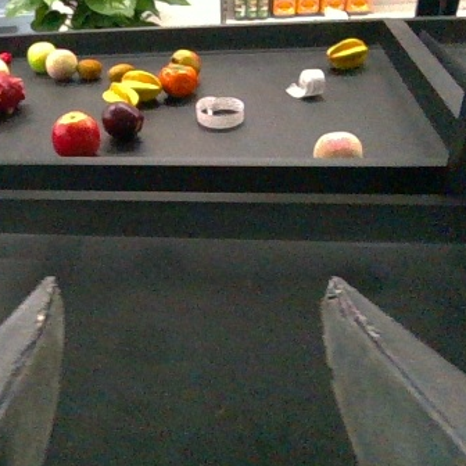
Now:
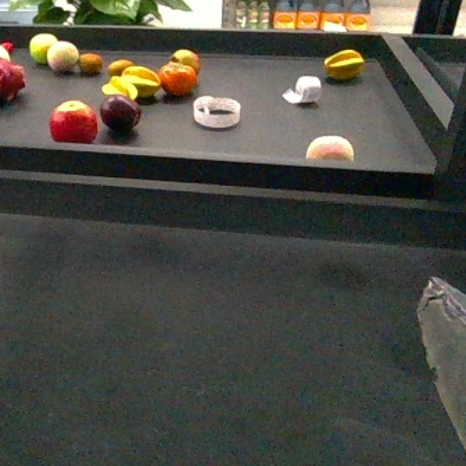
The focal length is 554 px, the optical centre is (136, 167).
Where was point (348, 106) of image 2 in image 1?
[354, 97]
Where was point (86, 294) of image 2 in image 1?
[98, 314]
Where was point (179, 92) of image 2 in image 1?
[181, 93]
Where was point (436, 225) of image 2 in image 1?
[451, 220]
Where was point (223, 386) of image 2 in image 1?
[242, 404]
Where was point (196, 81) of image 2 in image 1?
[197, 81]
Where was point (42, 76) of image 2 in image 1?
[41, 86]
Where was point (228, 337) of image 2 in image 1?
[244, 352]
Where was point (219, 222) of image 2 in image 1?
[229, 230]
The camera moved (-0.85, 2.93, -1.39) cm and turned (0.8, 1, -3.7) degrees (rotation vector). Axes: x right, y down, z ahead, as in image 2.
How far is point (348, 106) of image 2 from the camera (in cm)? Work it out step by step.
Same point in image 1: (354, 97)
Lens distortion: small
With the camera's turn undone = (354, 97) rotated by (-0.8, -1, 3.7) degrees = (346, 119)
Shift in y = 119 - 106 = 13 px
Pixels from centre = 119 - 167 = -48 px
Depth = (focal length * move down - pixels from centre * move ahead) / shift = (554 * 2.93 - (-48) * (-1.39)) / 13 = (1623.22 - 66.72) / 13 = 1556.5 / 13 = 119.7 cm
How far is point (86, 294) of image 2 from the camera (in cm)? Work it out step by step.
Same point in image 1: (98, 314)
Lens distortion: small
With the camera's turn undone = (98, 314) rotated by (-0.8, -1, 3.7) degrees = (78, 319)
Shift in y = 319 - 294 = 25 px
Pixels from centre = 319 - 167 = 152 px
Depth = (focal length * move down - pixels from centre * move ahead) / shift = (554 * 2.93 - 152 * (-1.39)) / 25 = (1623.22 - (-211.28)) / 25 = 1834.5 / 25 = 73.4 cm
